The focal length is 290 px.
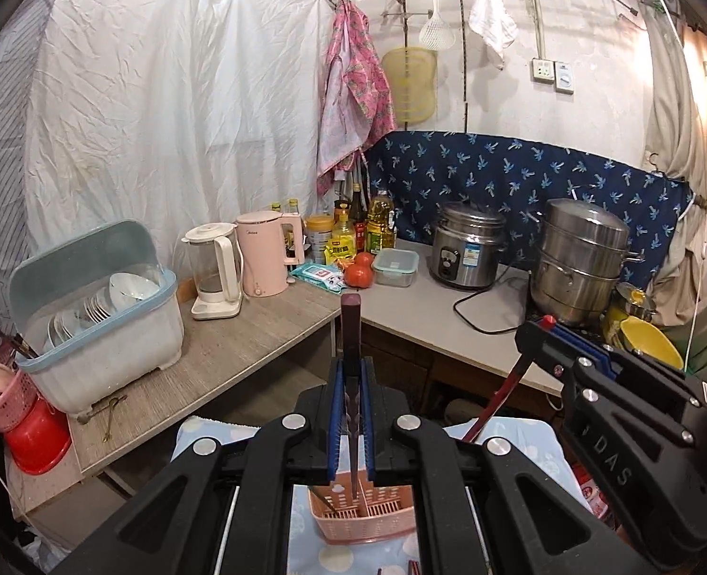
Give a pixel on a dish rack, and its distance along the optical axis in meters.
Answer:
(100,313), 0.455 meters

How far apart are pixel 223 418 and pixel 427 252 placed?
1037mm

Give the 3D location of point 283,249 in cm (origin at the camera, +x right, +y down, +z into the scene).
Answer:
(-20.4, -11.2, 83.3)

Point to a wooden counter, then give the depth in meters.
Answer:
(256, 351), 0.618 meters

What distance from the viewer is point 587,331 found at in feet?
2.08

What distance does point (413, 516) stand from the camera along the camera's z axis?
0.27 m

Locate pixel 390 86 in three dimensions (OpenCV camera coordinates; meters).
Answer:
(0.172, -0.938, 1.123)

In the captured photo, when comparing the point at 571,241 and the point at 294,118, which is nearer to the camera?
the point at 571,241

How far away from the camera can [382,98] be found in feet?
3.52

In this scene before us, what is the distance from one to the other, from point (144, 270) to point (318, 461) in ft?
2.32

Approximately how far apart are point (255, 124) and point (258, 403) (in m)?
0.93

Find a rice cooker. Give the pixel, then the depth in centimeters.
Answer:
(470, 252), 85.7 centimeters

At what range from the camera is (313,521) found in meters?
0.34

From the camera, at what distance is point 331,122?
1.04 m

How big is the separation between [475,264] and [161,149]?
0.98 m

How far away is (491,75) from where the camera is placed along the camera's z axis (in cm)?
86.4

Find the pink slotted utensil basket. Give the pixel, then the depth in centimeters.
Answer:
(365, 522), 25.4 centimeters

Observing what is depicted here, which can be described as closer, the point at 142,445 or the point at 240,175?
the point at 142,445

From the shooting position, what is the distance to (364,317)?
2.628ft

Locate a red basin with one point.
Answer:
(38, 437)

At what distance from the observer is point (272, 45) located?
28.70 inches

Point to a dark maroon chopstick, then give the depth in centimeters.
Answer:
(351, 332), 10.9 centimeters

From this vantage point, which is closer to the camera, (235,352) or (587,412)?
(587,412)
